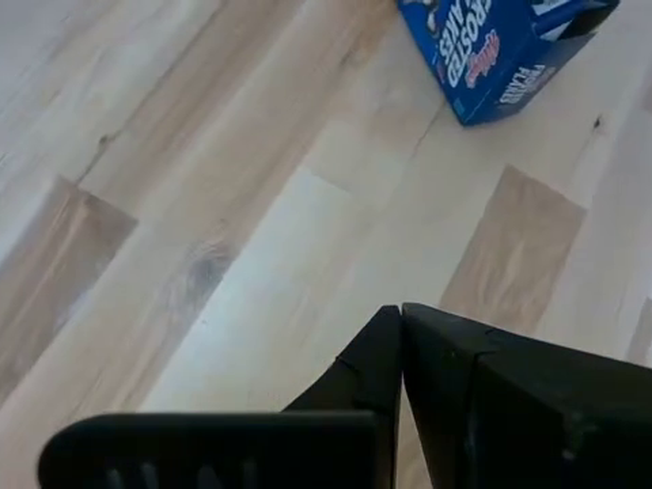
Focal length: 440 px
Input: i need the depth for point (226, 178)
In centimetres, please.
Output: 19.9 cm
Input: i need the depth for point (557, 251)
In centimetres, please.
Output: 20.6 cm
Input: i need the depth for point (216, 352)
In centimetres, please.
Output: 18.0 cm
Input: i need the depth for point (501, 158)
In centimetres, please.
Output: 21.6 cm
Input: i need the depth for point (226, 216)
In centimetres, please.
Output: 19.5 cm
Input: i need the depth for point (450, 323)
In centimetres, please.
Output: 8.6 cm
